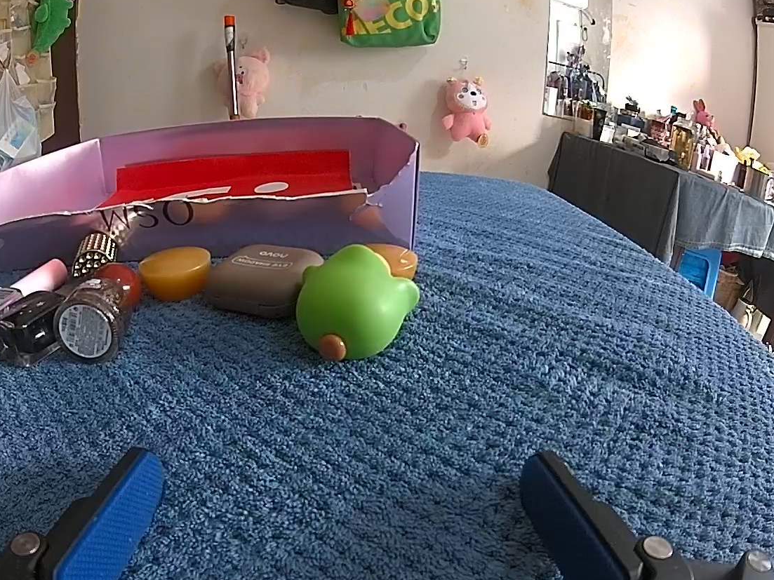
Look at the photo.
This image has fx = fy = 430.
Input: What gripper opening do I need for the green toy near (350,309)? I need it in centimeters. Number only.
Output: 4.3
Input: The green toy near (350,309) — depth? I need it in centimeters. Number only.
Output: 14.8
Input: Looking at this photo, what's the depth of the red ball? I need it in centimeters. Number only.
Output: 17.7
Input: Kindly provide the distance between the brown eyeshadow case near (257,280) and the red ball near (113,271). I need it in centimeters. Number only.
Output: 7.0
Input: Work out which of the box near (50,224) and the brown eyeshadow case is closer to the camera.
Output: brown eyeshadow case
